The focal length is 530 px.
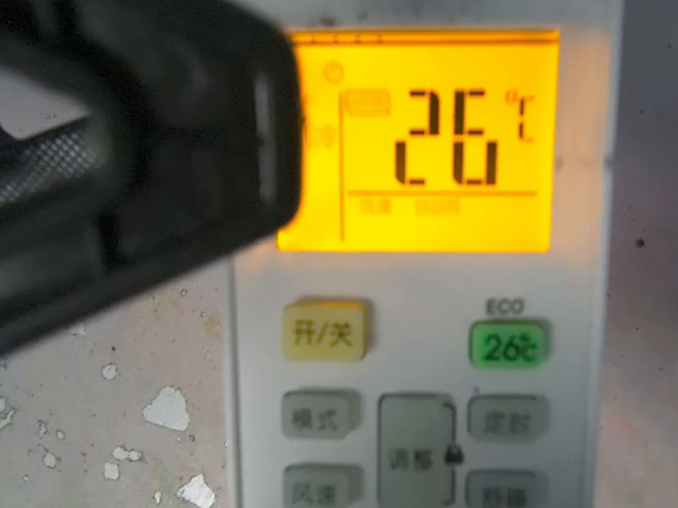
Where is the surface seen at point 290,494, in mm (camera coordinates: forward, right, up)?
(72, -7, -32)

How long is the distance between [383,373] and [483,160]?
0.099 feet

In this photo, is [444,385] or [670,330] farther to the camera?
[670,330]

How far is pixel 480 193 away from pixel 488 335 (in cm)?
1.8

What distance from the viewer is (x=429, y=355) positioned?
0.233 feet

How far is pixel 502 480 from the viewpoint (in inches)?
2.69

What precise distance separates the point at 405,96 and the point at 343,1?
0.54 inches

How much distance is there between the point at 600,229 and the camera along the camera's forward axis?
0.224ft

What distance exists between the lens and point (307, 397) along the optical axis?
0.073 metres

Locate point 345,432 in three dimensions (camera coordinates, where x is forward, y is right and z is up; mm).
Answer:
(72, 1, -24)

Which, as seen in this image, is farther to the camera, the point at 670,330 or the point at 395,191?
the point at 670,330

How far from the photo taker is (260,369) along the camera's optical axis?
2.93 inches

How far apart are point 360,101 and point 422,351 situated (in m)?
0.032

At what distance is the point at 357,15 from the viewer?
7.4cm

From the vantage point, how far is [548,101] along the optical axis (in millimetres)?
70

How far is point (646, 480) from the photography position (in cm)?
17.3

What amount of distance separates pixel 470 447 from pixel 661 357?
0.148 m

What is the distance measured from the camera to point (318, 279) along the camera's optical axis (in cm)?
7.4

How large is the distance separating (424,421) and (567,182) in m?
0.036

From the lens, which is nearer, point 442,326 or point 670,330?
point 442,326

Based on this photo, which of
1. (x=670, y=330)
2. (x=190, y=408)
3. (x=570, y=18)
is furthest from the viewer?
(x=190, y=408)

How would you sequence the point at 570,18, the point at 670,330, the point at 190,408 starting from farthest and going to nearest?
1. the point at 190,408
2. the point at 670,330
3. the point at 570,18

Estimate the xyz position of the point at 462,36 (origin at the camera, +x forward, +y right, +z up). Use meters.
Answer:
(0.072, 0.017, 0.026)
